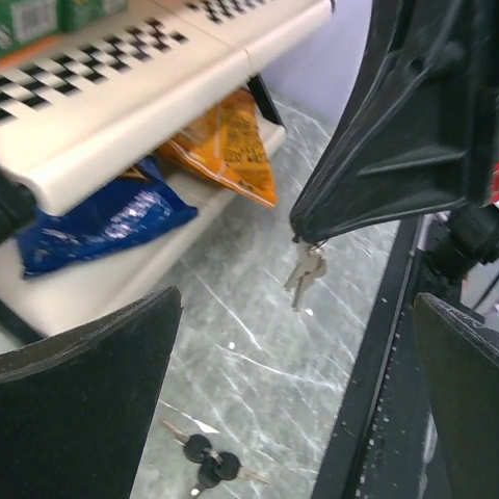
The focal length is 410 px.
> Pushing the blue bag at (131,212) from its right side in the image, would it travel toward the edge or the middle of the photo?
the edge
> The blue bag at (131,212) would end up on which side, left or right, if the picture were turned through 180°?
right
